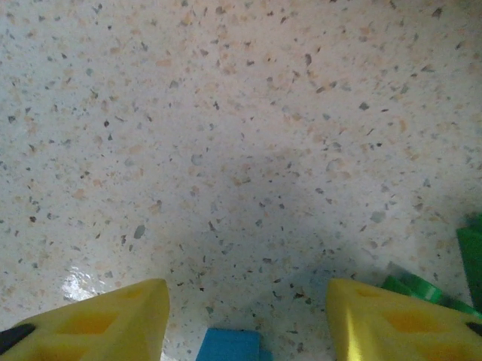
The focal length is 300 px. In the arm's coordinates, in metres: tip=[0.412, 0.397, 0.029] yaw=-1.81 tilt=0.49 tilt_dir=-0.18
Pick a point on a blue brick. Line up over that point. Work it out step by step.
Blue brick: pixel (230, 346)
Where the gripper would land: (247, 280)
Offset right in the image ≈ -0.005 m
Offset up in the image ≈ -0.020 m
Image right, in the arm's axes = (cos(yaw), sin(yaw)) = (cos(-1.81), sin(-1.81)) = (-0.237, -0.972)
Image up, in the arm's axes = (-sin(yaw), cos(yaw)) = (0.972, -0.237)
Move = offset right × image right + offset up × image up = -0.005 × (-0.237, -0.972) + (-0.020) × (0.972, -0.237) = (-0.018, 0.010) m
New position = tip + move = (0.412, 0.397) + (-0.018, 0.010) = (0.394, 0.407) m
Length of the move = √((-0.018)² + 0.010²) = 0.021 m
Lined up to begin with (within 0.02 m)? 0.021 ≥ 0.02, so no
